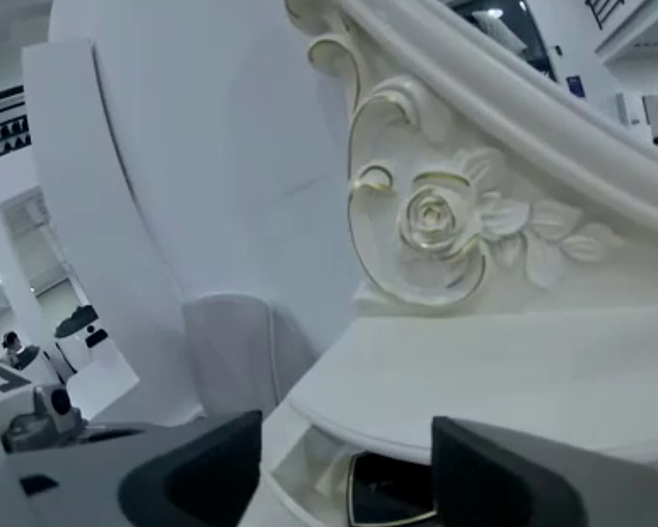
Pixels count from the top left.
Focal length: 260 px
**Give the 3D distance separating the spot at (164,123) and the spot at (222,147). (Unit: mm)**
217 mm

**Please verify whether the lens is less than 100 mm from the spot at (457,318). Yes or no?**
no

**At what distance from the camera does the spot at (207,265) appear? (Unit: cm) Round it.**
56 cm

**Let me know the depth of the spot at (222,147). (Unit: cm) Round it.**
38 cm

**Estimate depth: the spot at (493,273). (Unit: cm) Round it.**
18 cm

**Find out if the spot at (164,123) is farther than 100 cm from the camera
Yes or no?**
no

